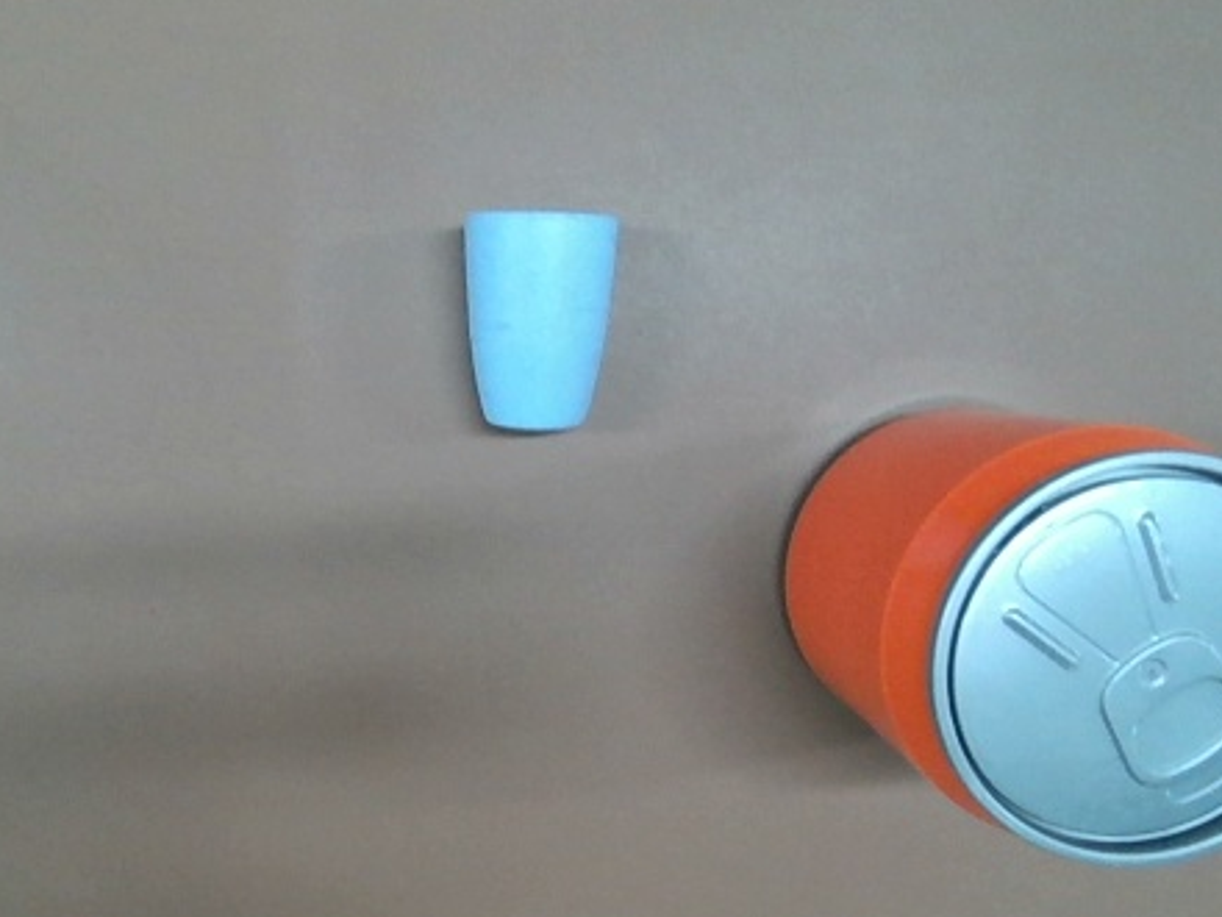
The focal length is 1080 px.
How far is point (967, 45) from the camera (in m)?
0.546
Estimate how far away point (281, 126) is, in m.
0.557
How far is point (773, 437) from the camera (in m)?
0.584
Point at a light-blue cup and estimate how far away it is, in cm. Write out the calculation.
Pixel: (537, 265)
Edge pixels: (541, 212), (541, 429)
Size in the image = 429 - 212 = 217 px
True size ≈ 10.7 cm
Depth = focal length · true size / size in the image = 1080 · 10.7 / 217 = 53.3 cm
